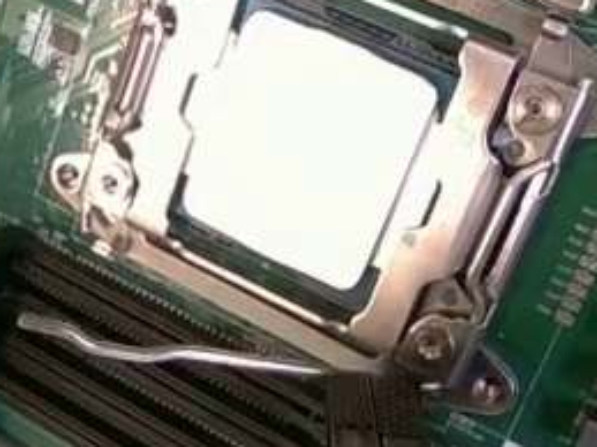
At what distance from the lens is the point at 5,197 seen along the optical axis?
7.73 inches

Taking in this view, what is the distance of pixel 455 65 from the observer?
15.4 centimetres

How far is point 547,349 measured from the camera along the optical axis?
0.164 metres

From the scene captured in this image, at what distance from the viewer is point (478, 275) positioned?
6.30 inches

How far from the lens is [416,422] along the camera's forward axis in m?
0.137

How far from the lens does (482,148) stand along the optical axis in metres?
0.153

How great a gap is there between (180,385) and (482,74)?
8.8cm

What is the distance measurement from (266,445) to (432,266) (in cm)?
5.2

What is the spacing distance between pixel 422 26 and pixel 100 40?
0.067m

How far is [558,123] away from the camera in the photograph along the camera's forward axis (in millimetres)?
150

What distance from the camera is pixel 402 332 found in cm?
16.5

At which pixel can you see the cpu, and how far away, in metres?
(310, 144), 0.163 metres

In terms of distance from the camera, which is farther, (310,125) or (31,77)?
(31,77)

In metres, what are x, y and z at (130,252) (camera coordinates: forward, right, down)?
(0.184, -0.034, 0.005)

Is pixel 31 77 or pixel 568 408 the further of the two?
pixel 31 77

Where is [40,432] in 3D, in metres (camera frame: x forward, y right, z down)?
(0.202, -0.056, 0.045)

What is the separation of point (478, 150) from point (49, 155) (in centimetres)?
9.1
